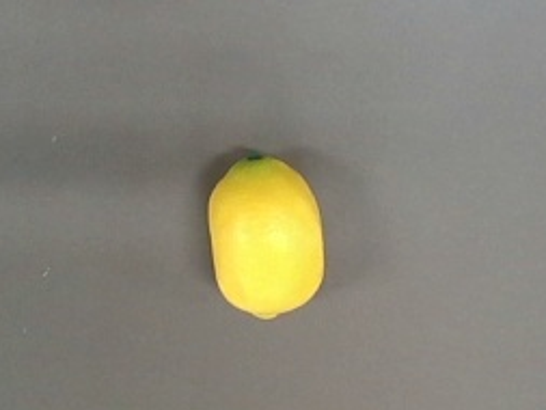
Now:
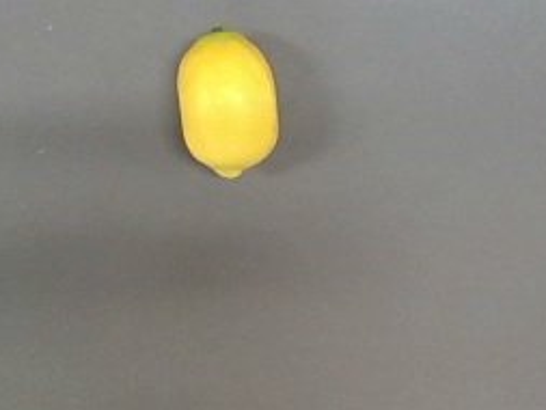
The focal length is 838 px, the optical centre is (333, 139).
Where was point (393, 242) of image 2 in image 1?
[441, 367]
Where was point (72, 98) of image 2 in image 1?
[80, 215]
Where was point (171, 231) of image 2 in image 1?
[194, 357]
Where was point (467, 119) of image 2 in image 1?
[529, 241]
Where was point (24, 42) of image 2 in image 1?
[23, 153]
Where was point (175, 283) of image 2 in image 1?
out of view
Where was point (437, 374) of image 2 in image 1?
out of view
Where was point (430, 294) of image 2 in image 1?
out of view
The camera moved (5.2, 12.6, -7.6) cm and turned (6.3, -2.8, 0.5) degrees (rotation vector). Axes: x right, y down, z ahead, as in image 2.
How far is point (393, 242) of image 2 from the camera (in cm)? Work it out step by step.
In image 1: (441, 367)
Lens distortion: small
Corrected for the turn = (441, 367) rotated by (-6.3, 2.8, -0.5) degrees = (490, 470)
Disparity in y = 470 - 242 = 228 px
Pixels from centre = 470 - 139 = 331 px
Depth = (focal length * move down - pixels from centre * move ahead) / disparity = (838 * 12.6 - 331 * (-7.6)) / 228 = (10558.8 - (-2515.6)) / 228 = 13074.4 / 228 = 57.3 cm
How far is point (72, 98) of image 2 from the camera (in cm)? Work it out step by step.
In image 1: (80, 215)
Lens distortion: small
Corrected for the turn = (80, 215) rotated by (-6.3, 2.8, -0.5) degrees = (121, 310)
Disparity in y = 310 - 98 = 212 px
Pixels from centre = 310 - 139 = 171 px
Depth = (focal length * move down - pixels from centre * move ahead) / disparity = (838 * 12.6 - 171 * (-7.6)) / 212 = (10558.8 - (-1299.6)) / 212 = 11858.4 / 212 = 55.9 cm
